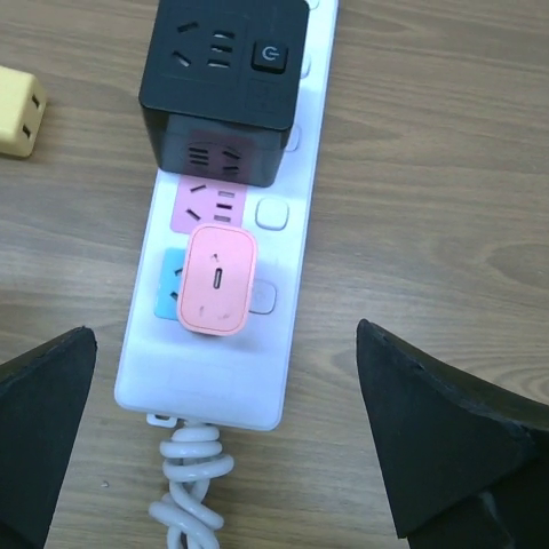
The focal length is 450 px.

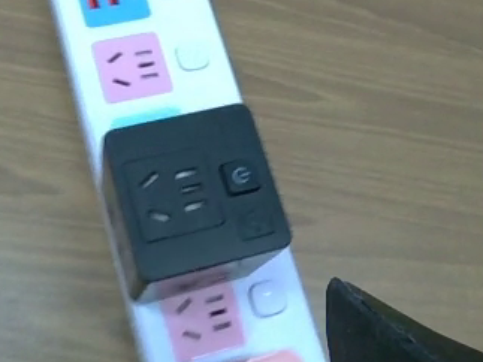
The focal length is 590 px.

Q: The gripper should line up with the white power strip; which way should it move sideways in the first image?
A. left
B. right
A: A.
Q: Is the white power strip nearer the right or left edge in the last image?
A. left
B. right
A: A.
